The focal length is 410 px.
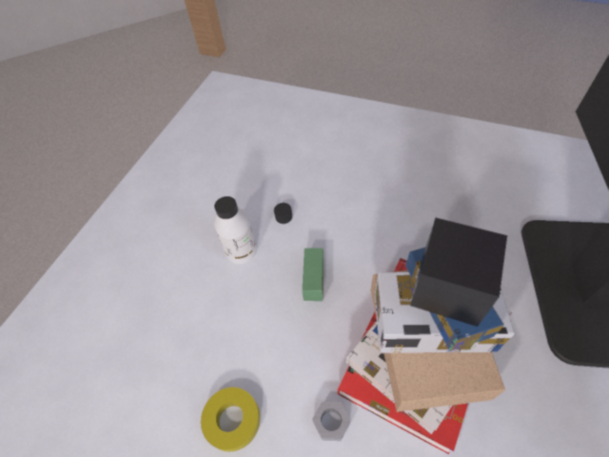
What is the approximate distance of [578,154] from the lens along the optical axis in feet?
2.33

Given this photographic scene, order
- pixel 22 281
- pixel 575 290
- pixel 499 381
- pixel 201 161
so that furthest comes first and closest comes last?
1. pixel 22 281
2. pixel 201 161
3. pixel 575 290
4. pixel 499 381

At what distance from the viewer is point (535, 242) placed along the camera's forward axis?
0.60 meters

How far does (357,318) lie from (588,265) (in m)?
0.31

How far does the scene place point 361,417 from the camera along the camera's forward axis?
49.2 cm

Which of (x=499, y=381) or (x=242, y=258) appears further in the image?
(x=242, y=258)

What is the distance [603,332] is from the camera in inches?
20.52

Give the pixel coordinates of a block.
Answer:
[460, 271]

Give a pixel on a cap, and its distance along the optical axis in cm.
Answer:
(283, 212), 65.3 cm

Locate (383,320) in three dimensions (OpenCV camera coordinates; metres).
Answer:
(0.078, 0.091, 0.409)

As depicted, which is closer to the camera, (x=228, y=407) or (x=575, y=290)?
(x=228, y=407)

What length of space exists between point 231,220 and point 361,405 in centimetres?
28.5

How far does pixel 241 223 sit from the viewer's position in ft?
1.84

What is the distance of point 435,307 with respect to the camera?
0.37m

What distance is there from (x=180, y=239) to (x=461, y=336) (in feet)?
1.50

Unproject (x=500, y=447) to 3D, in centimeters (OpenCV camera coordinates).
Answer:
(22.2, 24.7, 46.5)

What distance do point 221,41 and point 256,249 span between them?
211.4 cm

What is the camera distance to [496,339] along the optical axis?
15.89 inches

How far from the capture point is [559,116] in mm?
1948

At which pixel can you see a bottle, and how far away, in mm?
(234,230), 560 mm
